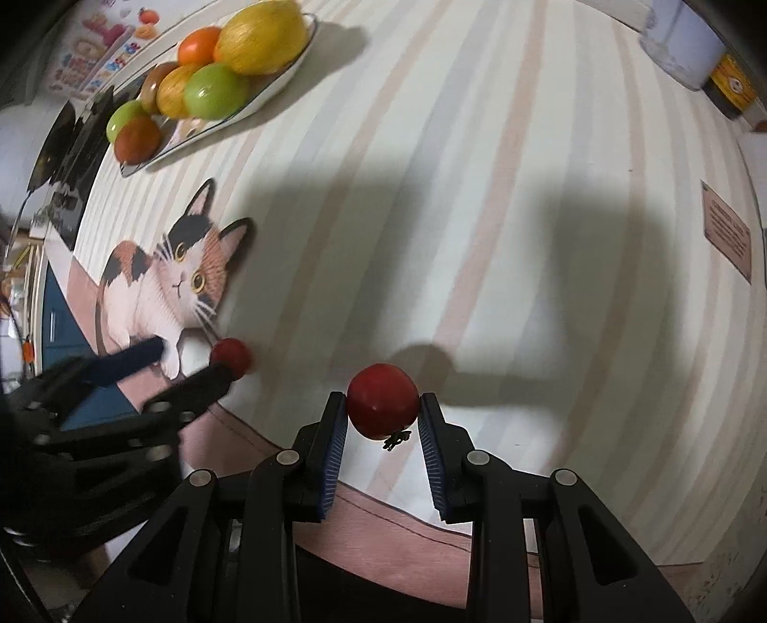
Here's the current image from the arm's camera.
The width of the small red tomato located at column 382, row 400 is 31 millimetres.
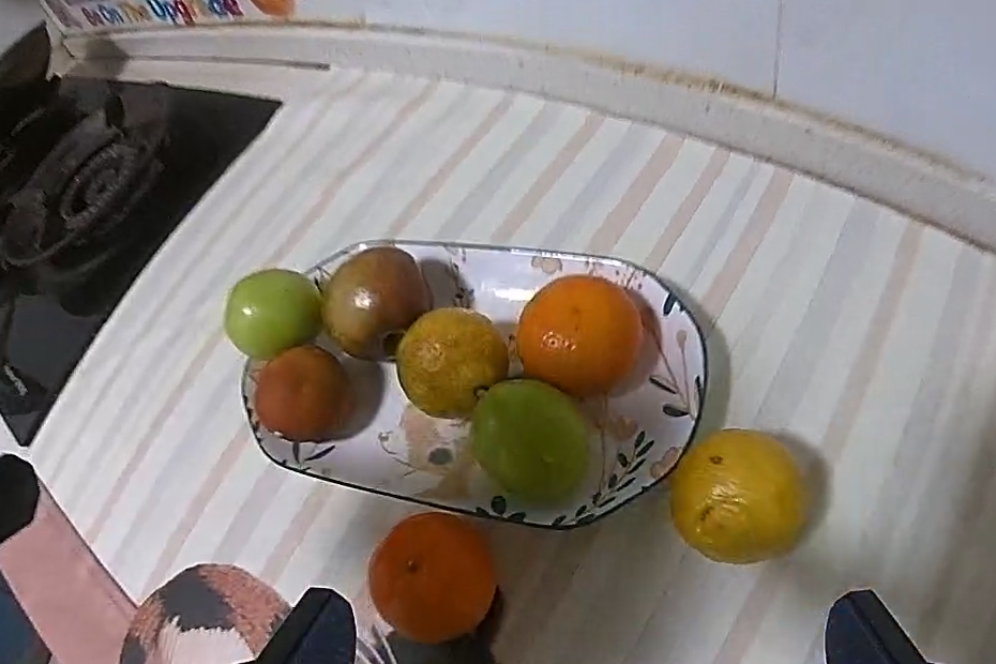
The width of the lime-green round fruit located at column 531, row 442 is 57 millimetres.
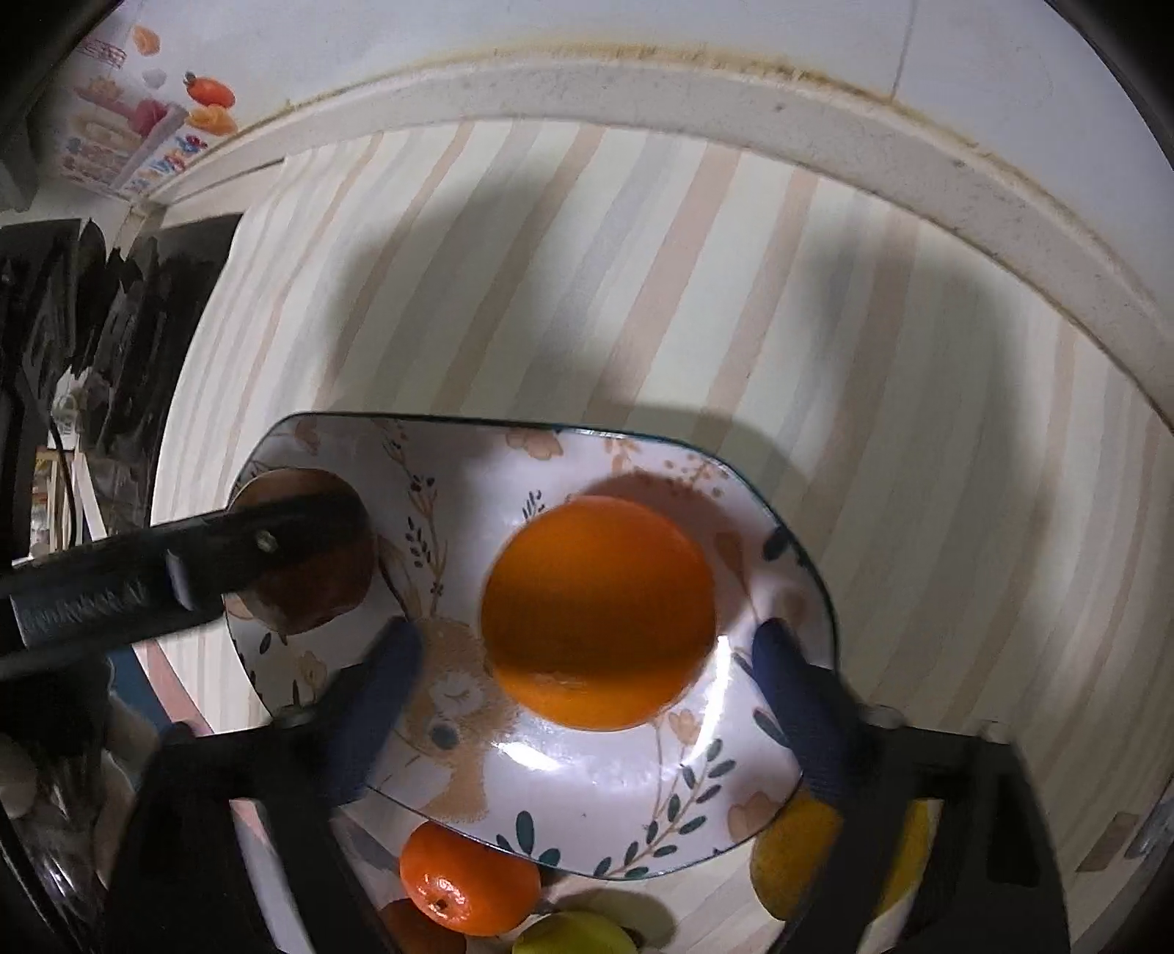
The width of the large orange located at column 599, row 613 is 60 millimetres.
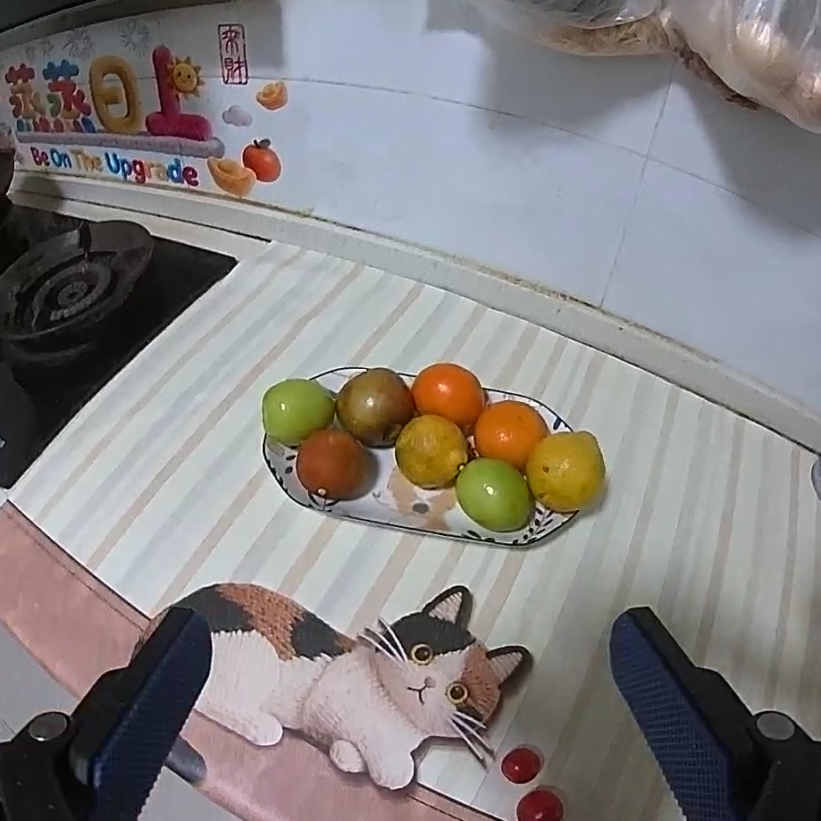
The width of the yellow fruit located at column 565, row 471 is 63 millimetres.
